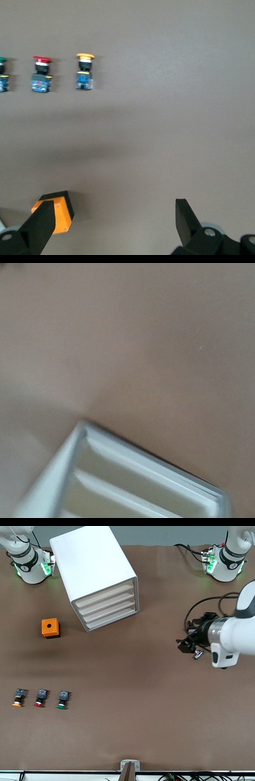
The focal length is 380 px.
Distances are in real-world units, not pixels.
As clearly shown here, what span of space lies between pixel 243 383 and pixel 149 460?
20.0 cm

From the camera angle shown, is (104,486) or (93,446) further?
(93,446)

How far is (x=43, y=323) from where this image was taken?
0.49 meters

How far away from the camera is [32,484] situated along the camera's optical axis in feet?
2.44

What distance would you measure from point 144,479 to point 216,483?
4.80 inches

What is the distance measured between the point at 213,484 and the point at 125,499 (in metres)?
0.17

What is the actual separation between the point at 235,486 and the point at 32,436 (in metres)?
0.35

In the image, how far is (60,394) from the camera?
0.56m

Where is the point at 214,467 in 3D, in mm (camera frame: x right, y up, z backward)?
(141, -124, -605)

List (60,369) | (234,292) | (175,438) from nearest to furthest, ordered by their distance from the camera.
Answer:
(234,292) → (60,369) → (175,438)

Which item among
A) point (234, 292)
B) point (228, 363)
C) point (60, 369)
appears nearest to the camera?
point (234, 292)

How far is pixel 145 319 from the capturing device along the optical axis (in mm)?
455

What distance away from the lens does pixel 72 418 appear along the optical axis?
1.954ft

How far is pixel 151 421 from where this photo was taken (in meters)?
0.56

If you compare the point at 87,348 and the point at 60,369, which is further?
the point at 60,369

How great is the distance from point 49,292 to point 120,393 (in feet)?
0.56

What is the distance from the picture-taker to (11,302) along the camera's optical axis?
1.564ft

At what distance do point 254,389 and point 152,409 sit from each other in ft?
0.47

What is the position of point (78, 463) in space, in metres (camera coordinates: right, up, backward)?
(-0.073, -0.107, -0.551)

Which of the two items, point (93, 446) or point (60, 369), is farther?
point (93, 446)

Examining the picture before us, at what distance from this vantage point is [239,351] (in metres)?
0.46

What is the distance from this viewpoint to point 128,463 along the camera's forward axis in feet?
1.97

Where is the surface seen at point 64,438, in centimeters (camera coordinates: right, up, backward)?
(-10.6, -8.0, -63.1)
